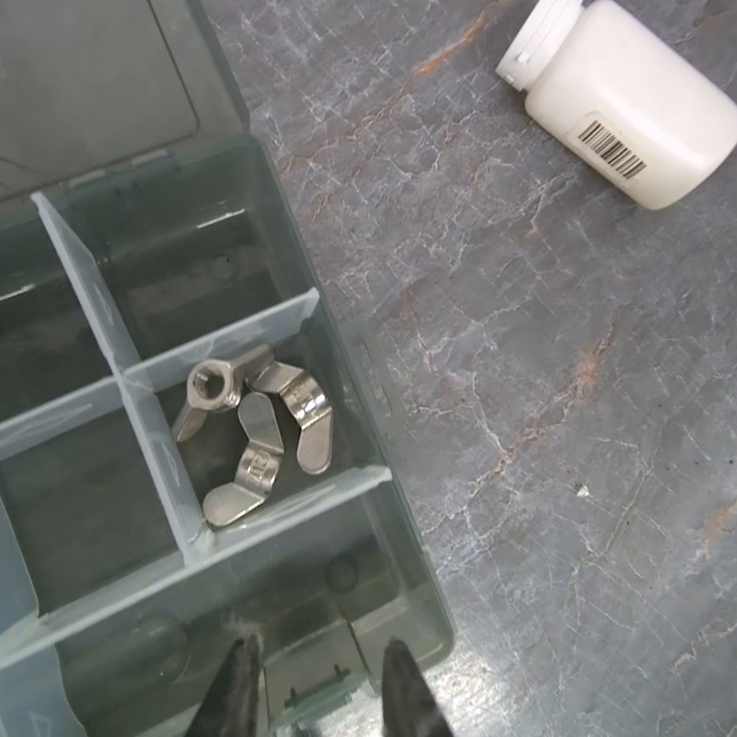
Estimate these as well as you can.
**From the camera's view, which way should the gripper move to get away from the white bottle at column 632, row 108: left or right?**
left

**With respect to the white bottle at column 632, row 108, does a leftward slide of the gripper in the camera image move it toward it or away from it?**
away from it

